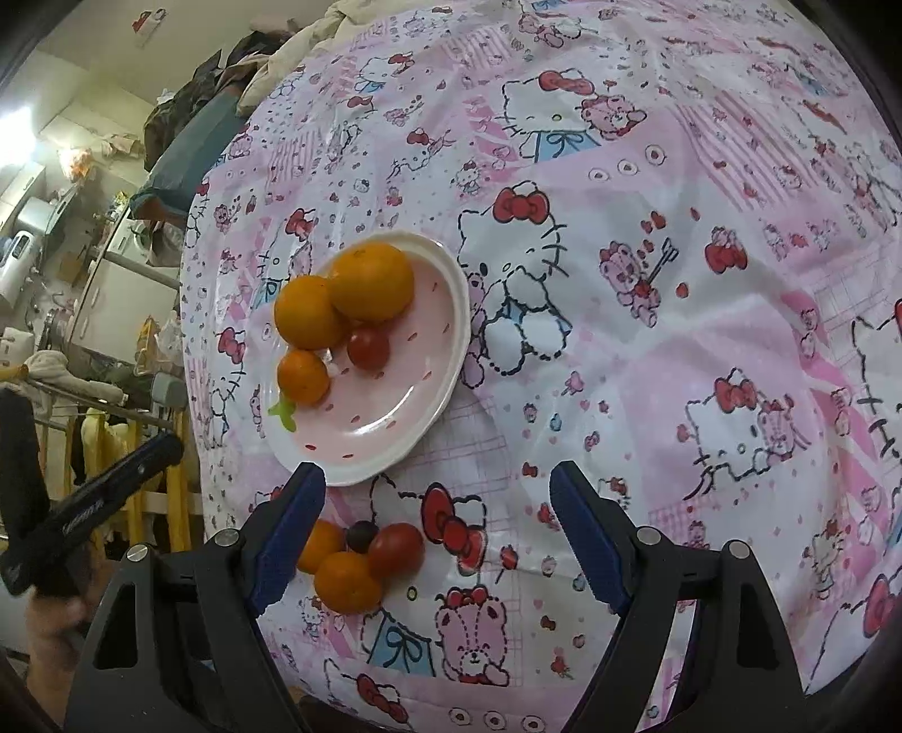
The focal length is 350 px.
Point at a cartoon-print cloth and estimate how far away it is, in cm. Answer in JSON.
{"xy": [662, 194], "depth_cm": 15.8}
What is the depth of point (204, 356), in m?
0.430
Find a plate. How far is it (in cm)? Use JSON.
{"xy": [371, 418], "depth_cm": 24.2}
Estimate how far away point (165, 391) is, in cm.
150.5
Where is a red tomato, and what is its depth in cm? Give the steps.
Pixel: (367, 344)
Endpoints: (347, 344), (389, 352)
Apparent size = √((389 − 347)² + (352 − 344)²) = 43 px
Actual size ≈ 3.1 cm
Distance = focal length × actual size ÷ apparent size = 350 × 3.1 ÷ 43 = 25.2 cm
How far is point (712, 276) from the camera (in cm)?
14.3
